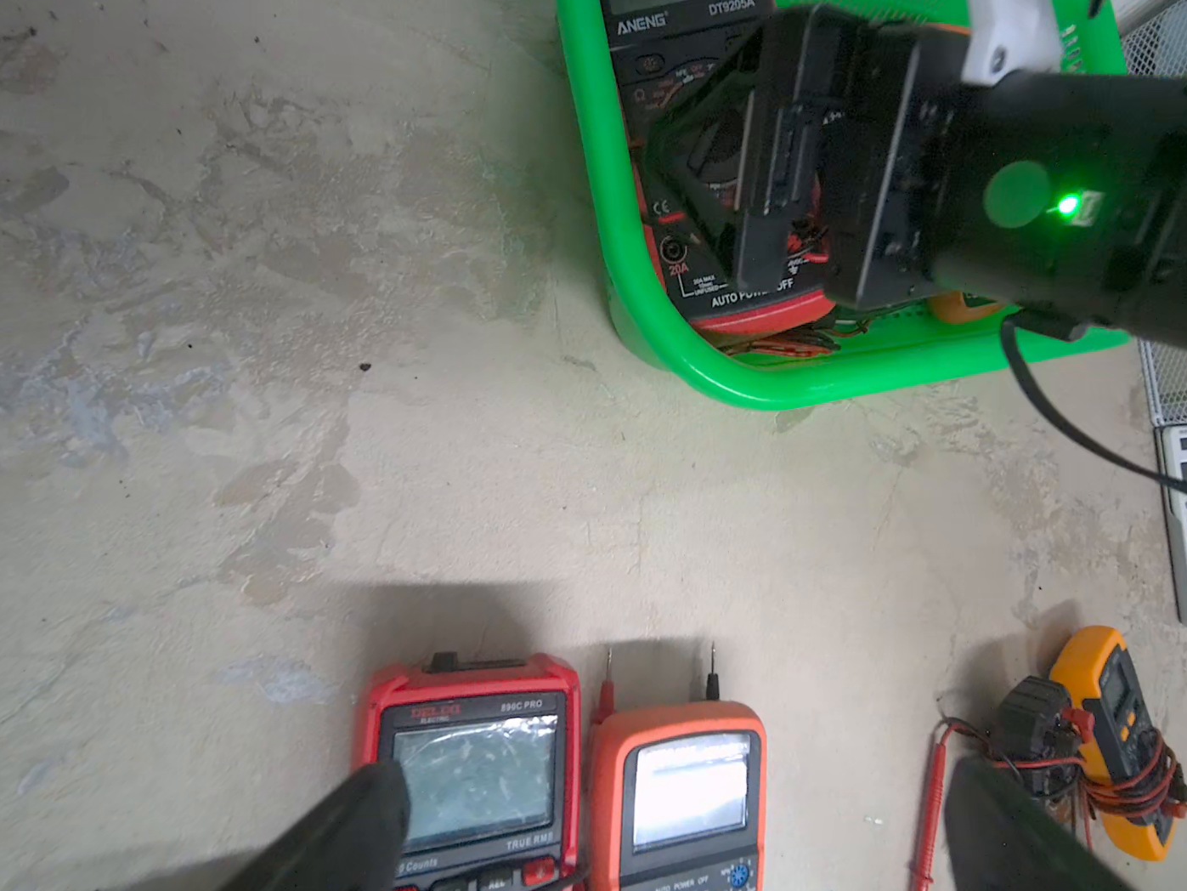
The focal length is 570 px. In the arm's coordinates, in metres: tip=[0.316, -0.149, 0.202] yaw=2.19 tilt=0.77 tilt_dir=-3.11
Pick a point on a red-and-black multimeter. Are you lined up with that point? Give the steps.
Red-and-black multimeter: at (684, 27)
Where the gripper would land if lowered vertically: (488, 646)
Error right in the image ≈ 0.050 m
Error up in the image ≈ 0.232 m
Image right, in the arm's axes = (cos(yaw), sin(yaw)) = (cos(2.19), sin(2.19)) = (-0.580, 0.814)
Image up, in the arm's axes = (-sin(yaw), cos(yaw)) = (-0.814, -0.580)
Move = error right · image right + error up · image up = 0.050 · (-0.580, 0.814) + 0.232 · (-0.814, -0.580) = (-0.218, -0.094) m
Target = tip + move = (0.316, -0.149) + (-0.218, -0.094) = (0.098, -0.243) m
Length of the move = √((-0.218)² + (-0.094)²) = 0.237 m
Lined up (within 0.02 m)? 0.237 ≥ 0.02, so no
